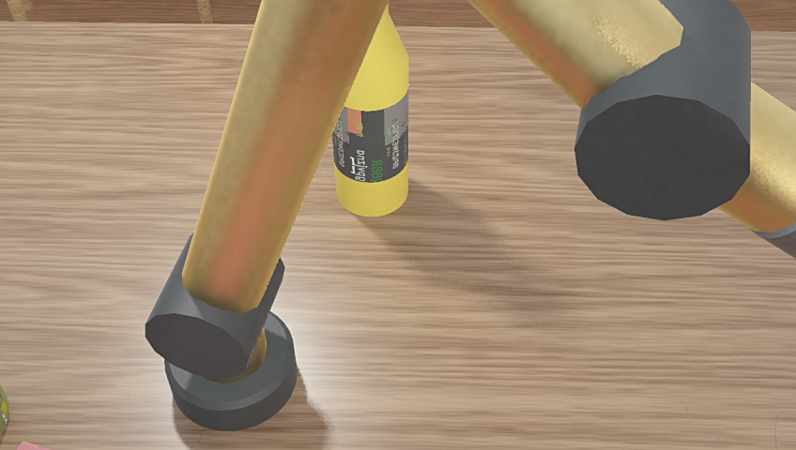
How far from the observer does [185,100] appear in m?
0.894

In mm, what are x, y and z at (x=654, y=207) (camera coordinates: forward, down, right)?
(404, -7, 106)

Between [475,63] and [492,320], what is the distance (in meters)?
0.299

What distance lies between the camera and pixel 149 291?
29.47 inches

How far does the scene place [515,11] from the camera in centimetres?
37.1

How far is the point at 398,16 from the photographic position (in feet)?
7.930

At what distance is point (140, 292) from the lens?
0.748 metres

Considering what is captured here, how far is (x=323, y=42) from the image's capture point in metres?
0.416

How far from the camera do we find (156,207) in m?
0.806

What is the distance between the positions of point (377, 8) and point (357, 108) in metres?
0.300

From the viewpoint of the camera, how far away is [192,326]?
1.926ft

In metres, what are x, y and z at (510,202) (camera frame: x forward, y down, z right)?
(0.808, -0.019, 0.092)

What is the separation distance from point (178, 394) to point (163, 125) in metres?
0.305

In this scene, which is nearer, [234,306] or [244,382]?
[234,306]

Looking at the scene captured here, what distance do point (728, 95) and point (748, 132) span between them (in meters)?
0.016

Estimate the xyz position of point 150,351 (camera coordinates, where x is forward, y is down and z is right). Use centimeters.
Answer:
(71.2, 9.2, -18.0)

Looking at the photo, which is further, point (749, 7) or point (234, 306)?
point (749, 7)

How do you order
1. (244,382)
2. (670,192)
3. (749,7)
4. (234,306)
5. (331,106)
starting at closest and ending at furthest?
(670,192) < (331,106) < (234,306) < (244,382) < (749,7)

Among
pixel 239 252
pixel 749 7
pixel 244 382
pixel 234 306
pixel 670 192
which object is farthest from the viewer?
pixel 749 7

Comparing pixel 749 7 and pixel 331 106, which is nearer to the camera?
pixel 331 106

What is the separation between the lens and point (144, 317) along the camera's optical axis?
73.2 centimetres

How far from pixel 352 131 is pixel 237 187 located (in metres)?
0.241

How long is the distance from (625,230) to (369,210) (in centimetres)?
20.7
